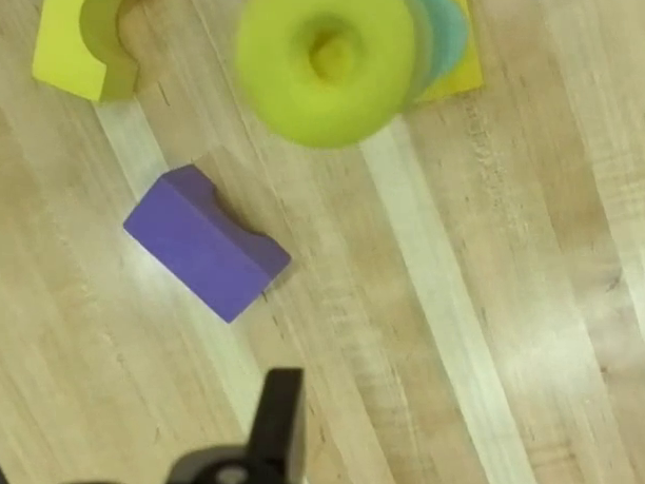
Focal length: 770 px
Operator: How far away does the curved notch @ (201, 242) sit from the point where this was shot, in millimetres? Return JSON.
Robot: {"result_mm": 391}
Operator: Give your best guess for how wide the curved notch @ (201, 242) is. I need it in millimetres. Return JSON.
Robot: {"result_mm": 42}
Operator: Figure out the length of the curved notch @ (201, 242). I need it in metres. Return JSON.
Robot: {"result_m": 0.076}
